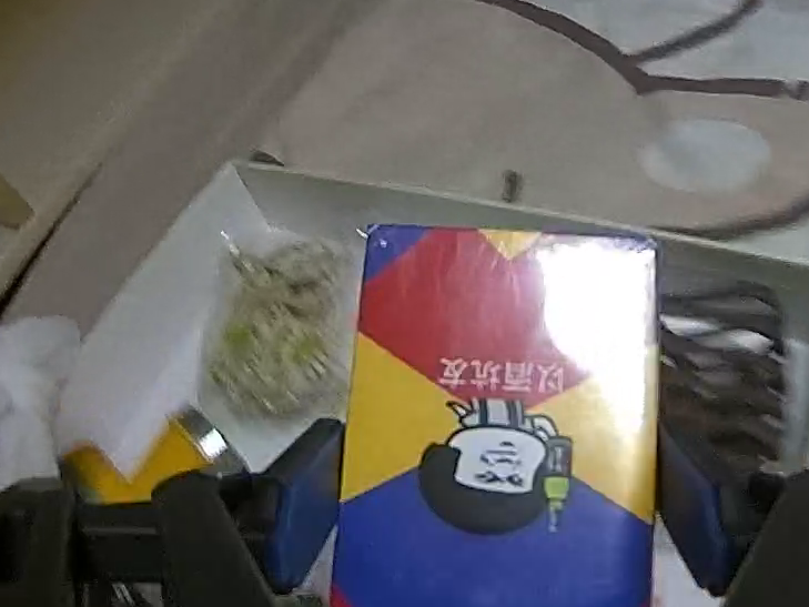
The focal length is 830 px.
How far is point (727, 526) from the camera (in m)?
0.100
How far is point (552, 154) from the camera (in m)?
0.450
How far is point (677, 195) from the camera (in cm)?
41.2
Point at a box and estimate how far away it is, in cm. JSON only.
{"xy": [497, 464], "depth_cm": 13.2}
